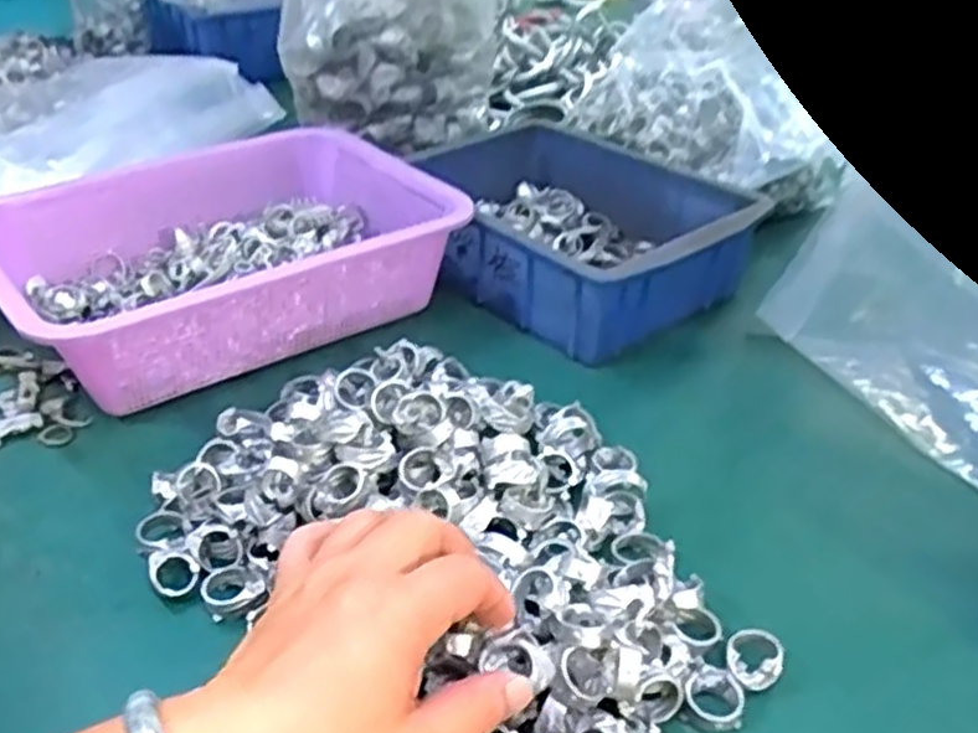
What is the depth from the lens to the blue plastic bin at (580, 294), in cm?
65.8
